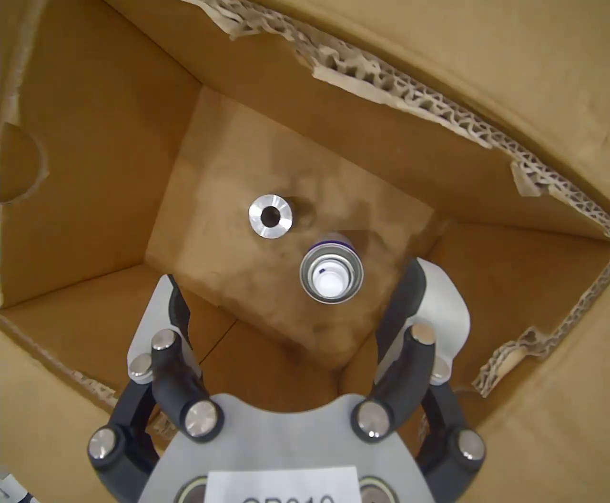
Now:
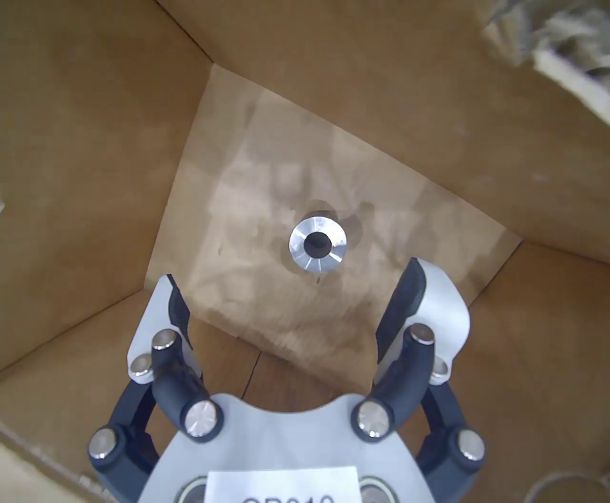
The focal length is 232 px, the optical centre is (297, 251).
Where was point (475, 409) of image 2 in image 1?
hidden
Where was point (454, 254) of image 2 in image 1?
[394, 231]
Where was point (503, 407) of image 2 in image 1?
hidden
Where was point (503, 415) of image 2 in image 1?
hidden
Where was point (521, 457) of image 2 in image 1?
hidden
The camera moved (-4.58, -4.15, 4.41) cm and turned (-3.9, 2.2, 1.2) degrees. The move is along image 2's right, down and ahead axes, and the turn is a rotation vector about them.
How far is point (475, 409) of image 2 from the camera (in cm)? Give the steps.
In image 1: hidden, so can't triangulate
Depth: about 15.5 cm
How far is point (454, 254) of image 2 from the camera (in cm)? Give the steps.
In image 1: (394, 231)
Lens distortion: too large to triangulate
Depth: about 19.6 cm
